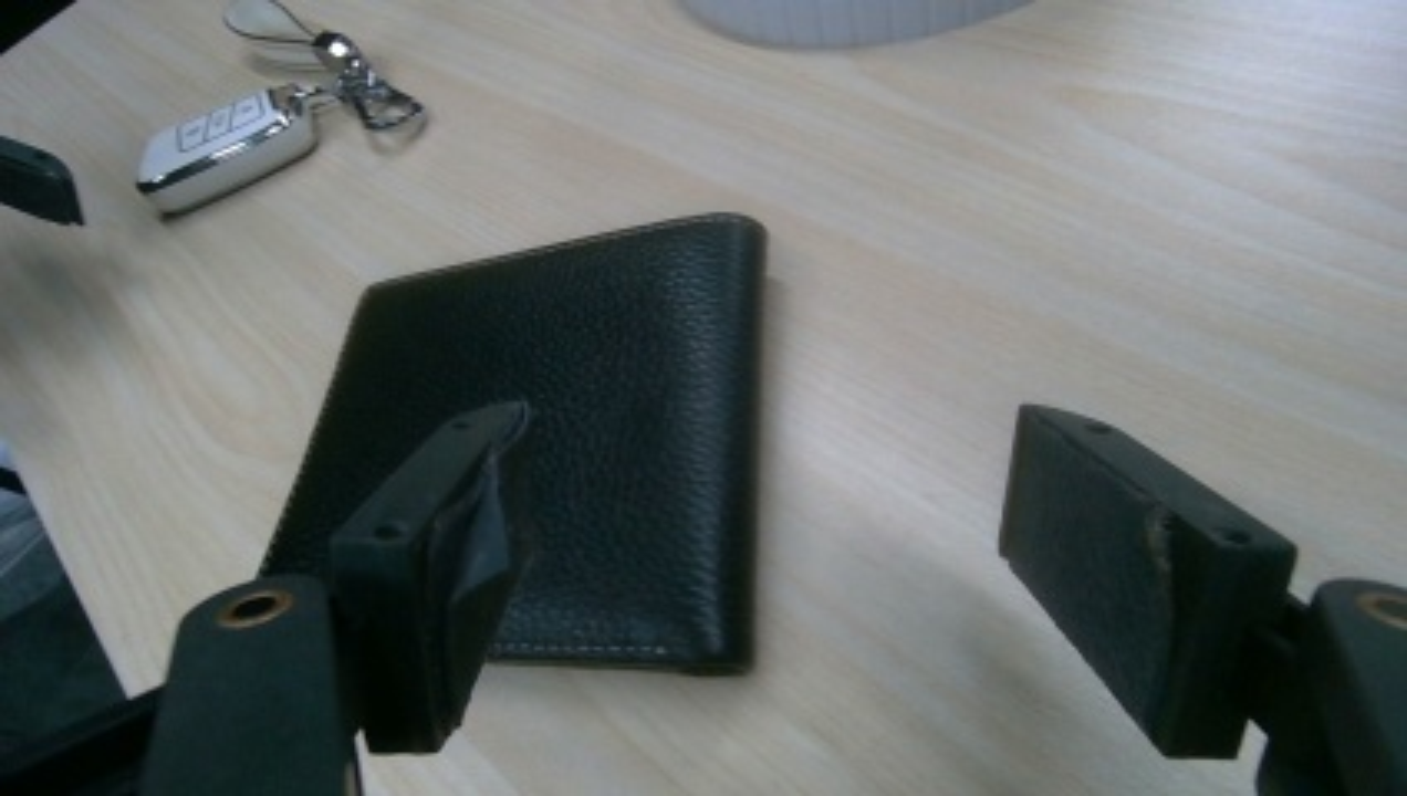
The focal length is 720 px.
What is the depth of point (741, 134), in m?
0.212
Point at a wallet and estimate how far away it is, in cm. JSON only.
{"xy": [598, 326], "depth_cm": 16.7}
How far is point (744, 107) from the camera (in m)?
0.217
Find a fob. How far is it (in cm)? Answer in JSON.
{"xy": [214, 154], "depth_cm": 25.8}
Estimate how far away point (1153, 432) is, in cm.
14.0
